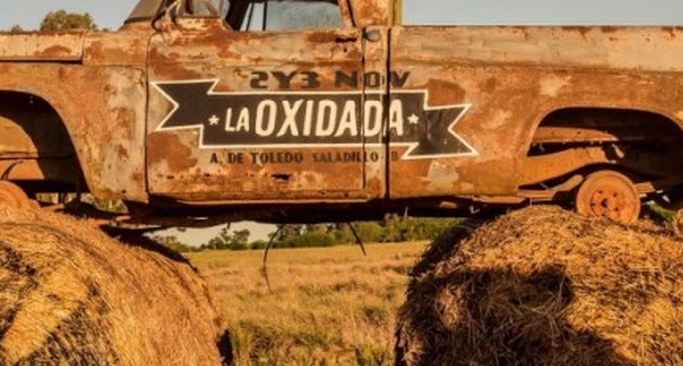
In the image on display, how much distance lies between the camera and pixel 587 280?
5785 mm

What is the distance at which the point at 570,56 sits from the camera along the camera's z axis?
637 cm

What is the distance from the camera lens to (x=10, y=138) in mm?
6931

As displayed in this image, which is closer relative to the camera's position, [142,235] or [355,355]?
[142,235]

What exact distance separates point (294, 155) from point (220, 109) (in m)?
0.46

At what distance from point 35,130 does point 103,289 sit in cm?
156

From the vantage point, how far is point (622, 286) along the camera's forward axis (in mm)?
5771

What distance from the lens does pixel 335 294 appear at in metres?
26.6

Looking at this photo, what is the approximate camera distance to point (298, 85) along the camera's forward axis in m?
6.44

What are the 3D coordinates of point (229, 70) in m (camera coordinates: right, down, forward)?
(-0.59, -0.60, 6.48)

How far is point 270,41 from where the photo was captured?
6.54 m

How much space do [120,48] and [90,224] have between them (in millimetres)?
966

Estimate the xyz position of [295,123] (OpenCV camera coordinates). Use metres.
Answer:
(-0.24, -0.31, 6.42)

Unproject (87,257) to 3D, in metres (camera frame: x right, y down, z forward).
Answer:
(-1.22, 0.36, 5.86)

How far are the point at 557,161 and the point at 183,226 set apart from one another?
7.23 ft

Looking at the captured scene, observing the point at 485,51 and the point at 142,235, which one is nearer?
the point at 485,51

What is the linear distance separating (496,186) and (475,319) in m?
0.89

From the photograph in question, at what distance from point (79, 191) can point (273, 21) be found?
151 cm

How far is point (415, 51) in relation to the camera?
6.40 m

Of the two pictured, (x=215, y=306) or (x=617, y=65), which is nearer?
(x=617, y=65)

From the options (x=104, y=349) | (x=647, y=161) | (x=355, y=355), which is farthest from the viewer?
(x=355, y=355)

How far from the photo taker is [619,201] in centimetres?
657

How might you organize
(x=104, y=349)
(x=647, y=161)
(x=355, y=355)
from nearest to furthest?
1. (x=104, y=349)
2. (x=647, y=161)
3. (x=355, y=355)
